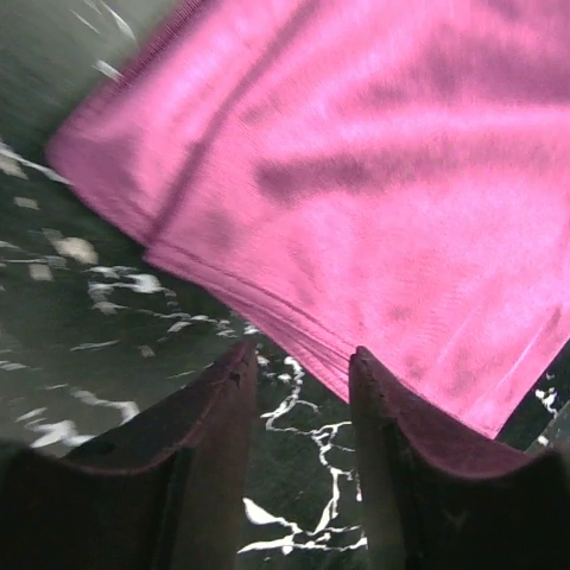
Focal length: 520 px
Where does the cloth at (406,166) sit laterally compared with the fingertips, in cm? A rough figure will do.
4 cm right

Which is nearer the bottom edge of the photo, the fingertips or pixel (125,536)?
Pixel (125,536)

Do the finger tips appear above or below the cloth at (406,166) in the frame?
Below

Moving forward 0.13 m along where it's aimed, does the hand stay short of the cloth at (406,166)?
No

